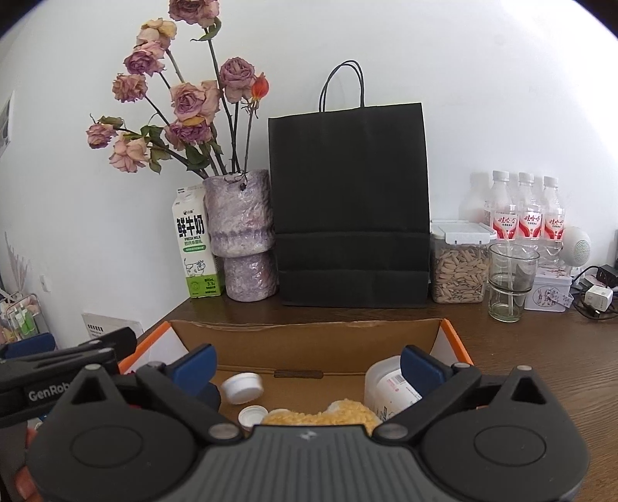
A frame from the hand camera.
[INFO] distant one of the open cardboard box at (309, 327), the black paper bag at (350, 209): the black paper bag
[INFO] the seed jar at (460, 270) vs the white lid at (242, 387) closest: the white lid
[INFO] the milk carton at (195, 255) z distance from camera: 556 mm
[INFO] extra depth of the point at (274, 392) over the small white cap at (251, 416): 49 mm
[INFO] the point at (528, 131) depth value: 387 mm
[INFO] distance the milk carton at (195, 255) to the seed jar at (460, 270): 498 mm
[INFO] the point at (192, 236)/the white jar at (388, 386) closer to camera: the white jar at (388, 386)
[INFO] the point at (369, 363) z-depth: 313 mm
